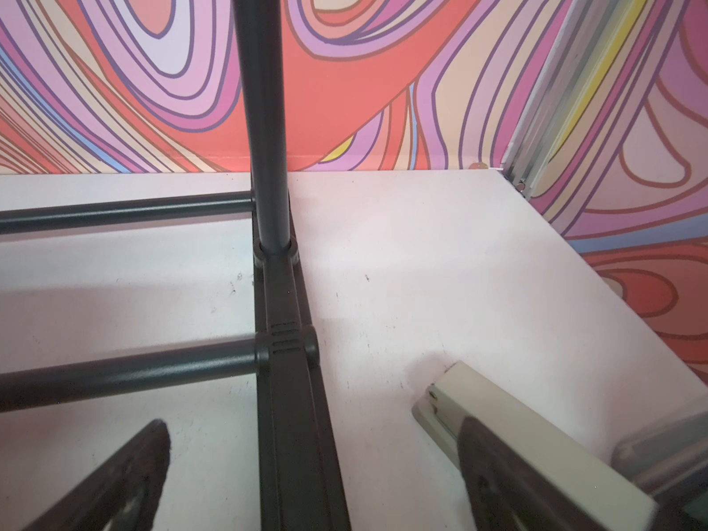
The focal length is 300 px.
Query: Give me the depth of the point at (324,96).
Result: 36.9 centimeters
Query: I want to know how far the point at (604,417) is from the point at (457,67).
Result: 35.1 centimeters
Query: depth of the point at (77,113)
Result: 33.4 centimeters
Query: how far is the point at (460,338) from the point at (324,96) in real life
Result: 30.6 centimeters
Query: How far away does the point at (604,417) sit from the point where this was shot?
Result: 19.9 centimeters
